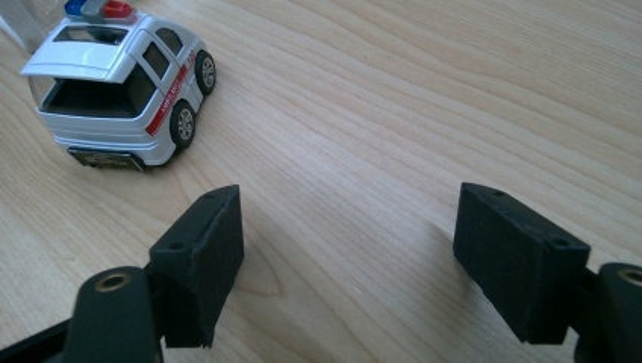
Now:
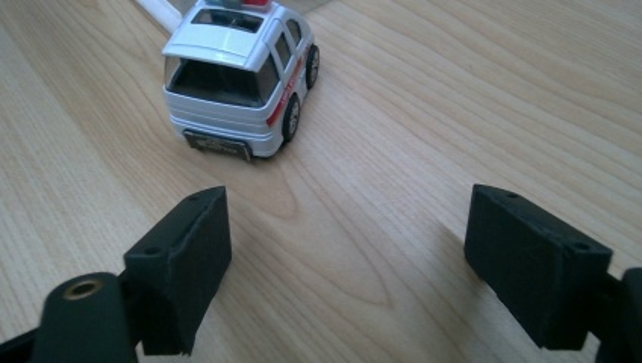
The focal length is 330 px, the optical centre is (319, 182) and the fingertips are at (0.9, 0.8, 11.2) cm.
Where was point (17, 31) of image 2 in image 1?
out of view
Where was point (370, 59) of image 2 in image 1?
[268, 60]
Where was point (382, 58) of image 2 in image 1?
[280, 58]
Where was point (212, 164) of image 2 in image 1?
[109, 179]
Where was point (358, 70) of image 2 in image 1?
[256, 72]
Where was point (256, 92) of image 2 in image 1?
[129, 103]
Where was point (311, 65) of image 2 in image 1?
[202, 71]
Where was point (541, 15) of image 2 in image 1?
[433, 3]
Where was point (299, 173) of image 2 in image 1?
[195, 177]
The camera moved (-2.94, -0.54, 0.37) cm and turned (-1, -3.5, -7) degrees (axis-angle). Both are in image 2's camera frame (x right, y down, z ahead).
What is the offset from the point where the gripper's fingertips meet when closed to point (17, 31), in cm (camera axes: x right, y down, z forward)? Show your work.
In image 1: out of view, so can't triangulate
Depth ~ 15.5 cm
Right of the camera ~ -14.3 cm
Down from the camera ~ -7.2 cm
From the fingertips = (right, down, depth) - fingertips = (-14.3, -7.2, 15.5) - (0.9, 0.8, 11.2) = (-15.2, -8.0, 4.3) cm
Between the fingers? no
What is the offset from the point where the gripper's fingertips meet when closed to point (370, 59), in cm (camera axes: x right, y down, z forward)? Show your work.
In image 1: (268, 60)
Lens distortion: small
With the camera's turn undone = (268, 60) rotated by (1, 3.5, 7) degrees = (304, 50)
Disparity in x = 304 - 370 = -66 px
Pixels from centre = 304 - 319 = -15 px
Depth = (focal length * move right - pixels from centre * move ahead) / disparity = (330 * (-2.94) - (-15) * 0.37) / (-66) = (-970.2 - (-5.55)) / (-66) = -964.65 / (-66) = 14.6 cm
Right of the camera = (x - centre x) * depth / focal length = (370 - 319) * 14.6 / 330 = 2.3 cm
Down from the camera = (y - centre y) * depth / focal length = (59 - 182) * 14.6 / 330 = -5.4 cm
From the fingertips = (right, down, depth) - fingertips = (2.3, -5.4, 14.6) - (0.9, 0.8, 11.2) = (1.4, -6.2, 3.4) cm
Between the fingers? no
